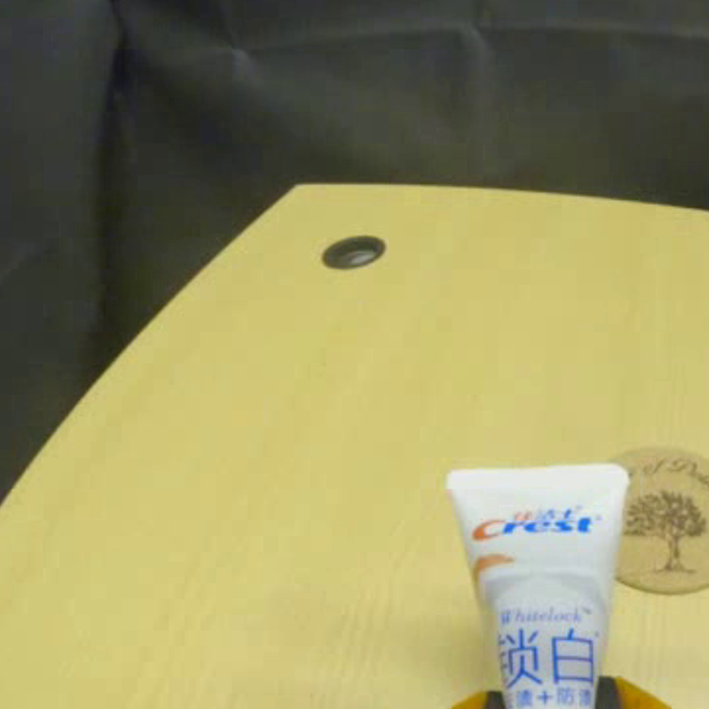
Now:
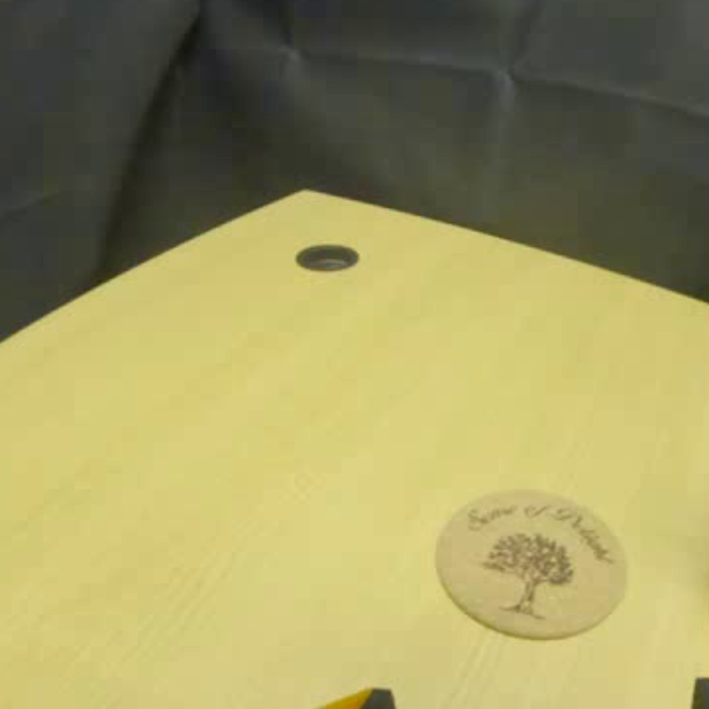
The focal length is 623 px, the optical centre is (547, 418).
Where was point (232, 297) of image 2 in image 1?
[275, 315]
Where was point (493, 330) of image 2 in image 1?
[550, 295]
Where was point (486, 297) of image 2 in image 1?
[528, 261]
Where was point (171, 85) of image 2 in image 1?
[120, 106]
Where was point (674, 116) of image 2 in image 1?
[653, 45]
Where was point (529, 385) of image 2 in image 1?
[605, 346]
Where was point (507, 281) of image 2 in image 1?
[540, 239]
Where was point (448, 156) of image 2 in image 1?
[432, 119]
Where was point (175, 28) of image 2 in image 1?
[108, 51]
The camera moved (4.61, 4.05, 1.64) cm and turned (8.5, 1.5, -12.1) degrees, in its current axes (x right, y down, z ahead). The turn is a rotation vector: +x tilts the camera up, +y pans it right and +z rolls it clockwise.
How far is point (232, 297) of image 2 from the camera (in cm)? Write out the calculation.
In image 1: (275, 315)
Lens distortion: too large to triangulate
Depth: about 44.5 cm
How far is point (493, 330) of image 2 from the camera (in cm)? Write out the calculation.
In image 1: (550, 295)
Lens distortion: too large to triangulate
Depth: about 47.7 cm
